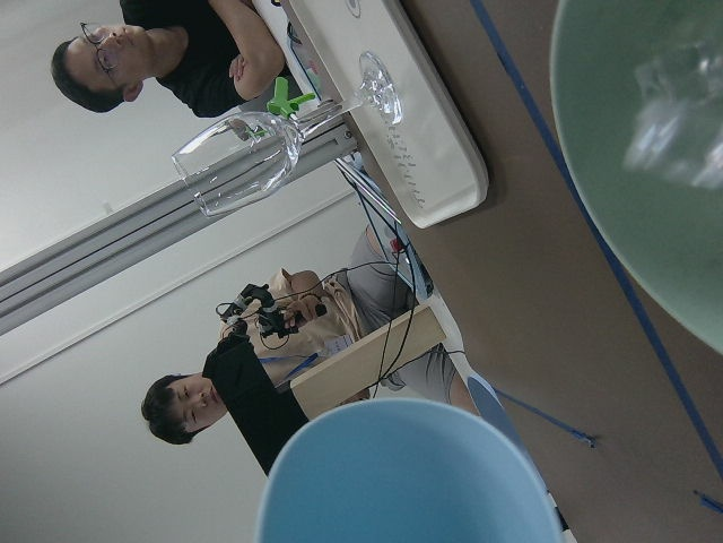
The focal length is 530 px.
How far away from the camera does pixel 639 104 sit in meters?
0.173

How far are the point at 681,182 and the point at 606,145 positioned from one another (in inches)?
1.13

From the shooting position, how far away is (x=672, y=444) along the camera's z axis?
341mm

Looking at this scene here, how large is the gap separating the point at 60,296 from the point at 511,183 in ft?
1.742

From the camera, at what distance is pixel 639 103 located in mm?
173

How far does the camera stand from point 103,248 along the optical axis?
2.029ft

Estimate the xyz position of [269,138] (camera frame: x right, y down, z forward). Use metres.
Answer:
(-0.079, -0.116, 0.448)

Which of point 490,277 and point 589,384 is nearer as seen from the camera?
point 589,384

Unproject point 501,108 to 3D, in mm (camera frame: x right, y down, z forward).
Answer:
(85, -101, 320)

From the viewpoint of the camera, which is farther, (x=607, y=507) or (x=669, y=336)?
(x=607, y=507)

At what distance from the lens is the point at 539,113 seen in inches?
11.37

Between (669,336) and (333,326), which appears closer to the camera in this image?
(669,336)

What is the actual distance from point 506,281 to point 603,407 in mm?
126

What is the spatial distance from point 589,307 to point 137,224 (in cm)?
50.6

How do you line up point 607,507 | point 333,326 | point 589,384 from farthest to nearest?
point 333,326 → point 607,507 → point 589,384

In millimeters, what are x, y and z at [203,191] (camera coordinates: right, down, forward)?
(-135, -71, 449)

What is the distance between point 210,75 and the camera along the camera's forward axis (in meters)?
1.437

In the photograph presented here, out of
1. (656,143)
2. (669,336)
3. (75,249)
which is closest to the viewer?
(656,143)

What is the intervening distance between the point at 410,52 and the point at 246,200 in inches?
7.59

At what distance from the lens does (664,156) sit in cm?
17.9

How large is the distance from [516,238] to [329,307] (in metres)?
1.363

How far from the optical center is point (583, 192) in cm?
18.8

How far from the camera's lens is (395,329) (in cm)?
128.4
